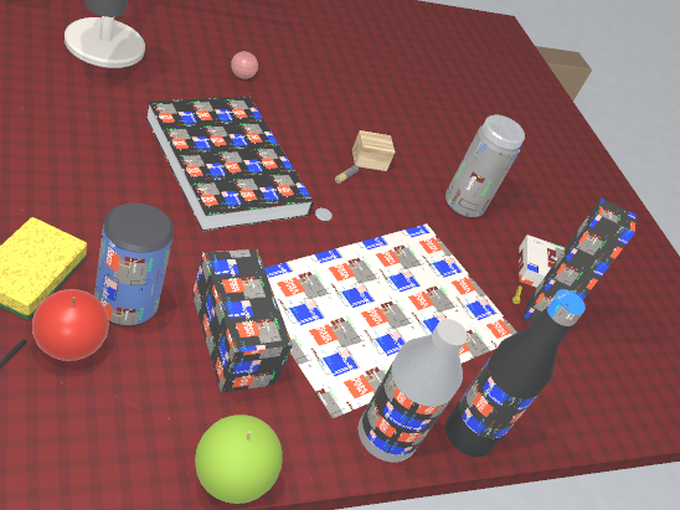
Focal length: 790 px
depth at the block located at (372, 150) = 111.8 centimetres
measured depth of pixel (230, 207) = 96.5 centimetres
the bottle located at (511, 379) z distance from camera = 75.9 centimetres
pixel (534, 194) depth (from camera) = 122.4 centimetres
greater camera distance (the sponge located at (27, 268), pixel (488, 132)) = Pixel (488, 132)
